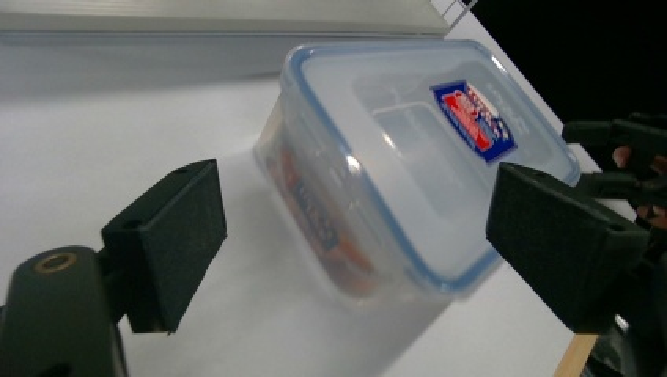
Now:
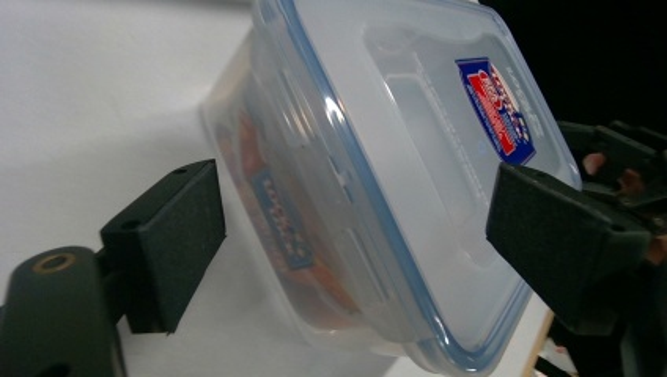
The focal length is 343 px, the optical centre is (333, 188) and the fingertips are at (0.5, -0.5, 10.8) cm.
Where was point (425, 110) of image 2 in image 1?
[405, 125]
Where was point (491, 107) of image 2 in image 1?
[466, 117]
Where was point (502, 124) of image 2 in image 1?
[478, 128]
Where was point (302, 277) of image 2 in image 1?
[334, 254]
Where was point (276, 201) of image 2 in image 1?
[309, 202]
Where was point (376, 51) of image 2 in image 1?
[363, 94]
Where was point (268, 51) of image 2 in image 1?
[290, 104]
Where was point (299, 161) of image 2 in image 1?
[318, 168]
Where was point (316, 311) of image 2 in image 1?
[348, 280]
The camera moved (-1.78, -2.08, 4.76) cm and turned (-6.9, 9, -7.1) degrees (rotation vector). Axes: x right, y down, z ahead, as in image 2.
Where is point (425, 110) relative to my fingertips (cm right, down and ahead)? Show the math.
Same point in image 1: (405, 125)
Lens distortion: small
Without the rotation = (405, 125) rotated by (6.9, -9, 7.1) degrees = (361, 89)
Disparity in x = 361 - 425 = -64 px
Pixels from centre = 361 - 333 = 28 px
Depth = (focal length * move right - pixels from centre * move ahead) / disparity = (343 * (-1.78) - 28 * 4.76) / (-64) = (-610.54 - 133.28) / (-64) = -743.82 / (-64) = 11.6 cm
Right of the camera = (x - centre x) * depth / focal length = (425 - 333) * 11.6 / 343 = 3.1 cm
Down from the camera = (y - centre y) * depth / focal length = (110 - 188) * 11.6 / 343 = -2.6 cm
Offset = (right, down, depth) - fingertips = (3.1, -2.6, 11.6) - (0.5, -0.5, 10.8) = (2.6, -2.1, 0.8) cm
Would closing now pinch that exact spot? no
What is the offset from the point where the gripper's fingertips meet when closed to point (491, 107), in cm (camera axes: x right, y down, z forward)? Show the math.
Same point in image 1: (466, 117)
Lens distortion: small
Without the rotation = (466, 117) rotated by (6.9, -9, 7.1) degrees = (420, 91)
Disparity in x = 420 - 491 = -71 px
Pixels from centre = 420 - 333 = 87 px
Depth = (focal length * move right - pixels from centre * move ahead) / disparity = (343 * (-1.78) - 87 * 4.76) / (-71) = (-610.54 - 414.12) / (-71) = -1024.66 / (-71) = 14.4 cm
Right of the camera = (x - centre x) * depth / focal length = (491 - 333) * 14.4 / 343 = 6.6 cm
Down from the camera = (y - centre y) * depth / focal length = (107 - 188) * 14.4 / 343 = -3.4 cm
Offset = (right, down, depth) - fingertips = (6.6, -3.4, 14.4) - (0.5, -0.5, 10.8) = (6.1, -2.9, 3.6) cm
Would closing now pinch that exact spot? no
